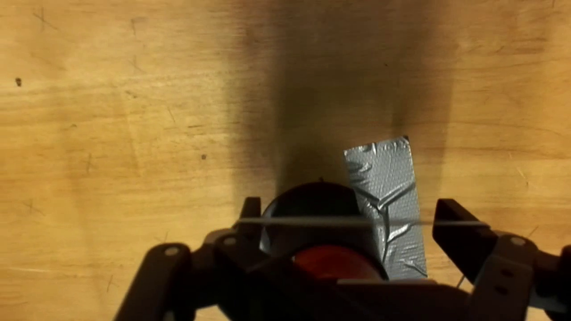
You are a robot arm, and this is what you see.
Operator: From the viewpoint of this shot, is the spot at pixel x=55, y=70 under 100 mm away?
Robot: No.
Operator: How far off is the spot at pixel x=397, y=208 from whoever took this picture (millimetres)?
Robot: About 258 mm.
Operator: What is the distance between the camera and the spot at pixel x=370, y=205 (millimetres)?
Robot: About 257 mm.
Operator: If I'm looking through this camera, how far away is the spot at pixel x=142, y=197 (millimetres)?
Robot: About 259 mm.
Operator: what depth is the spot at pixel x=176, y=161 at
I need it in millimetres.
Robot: About 250 mm.
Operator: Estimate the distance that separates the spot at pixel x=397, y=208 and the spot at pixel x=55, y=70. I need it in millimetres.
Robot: About 273 mm.
